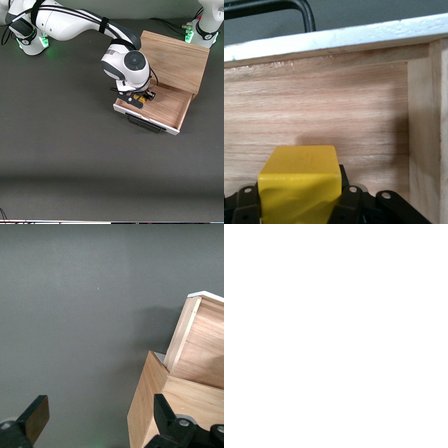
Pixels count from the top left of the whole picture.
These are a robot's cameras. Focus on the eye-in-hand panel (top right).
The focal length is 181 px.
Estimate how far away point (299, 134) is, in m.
0.186
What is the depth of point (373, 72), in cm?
16.7
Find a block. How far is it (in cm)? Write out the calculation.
Position in the image: (301, 182)
Endpoints: (257, 184), (341, 184)
Size in pixels = 341 - 257 = 84 px
True size ~ 4.8 cm
Distance = focal length * true size / size in pixels = 181 * 4.8 / 84 = 10.3 cm
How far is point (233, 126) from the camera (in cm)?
18.9
